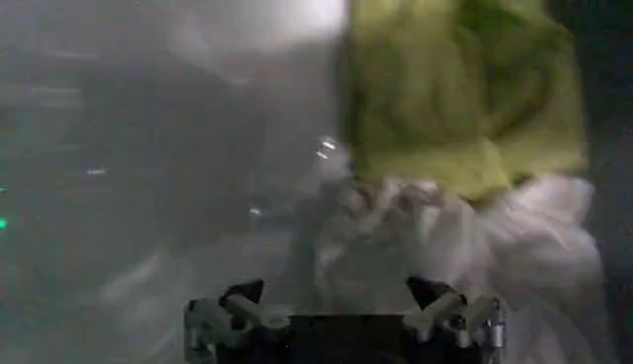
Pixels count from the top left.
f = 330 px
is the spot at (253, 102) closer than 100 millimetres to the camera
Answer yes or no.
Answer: No
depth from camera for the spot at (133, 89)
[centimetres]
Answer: 20.0 centimetres
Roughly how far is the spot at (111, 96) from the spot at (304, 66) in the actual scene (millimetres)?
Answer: 128 millimetres
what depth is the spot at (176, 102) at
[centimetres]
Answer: 20.9 centimetres
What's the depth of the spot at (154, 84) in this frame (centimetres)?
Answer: 20.5 centimetres
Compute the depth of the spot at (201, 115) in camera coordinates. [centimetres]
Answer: 21.5 centimetres
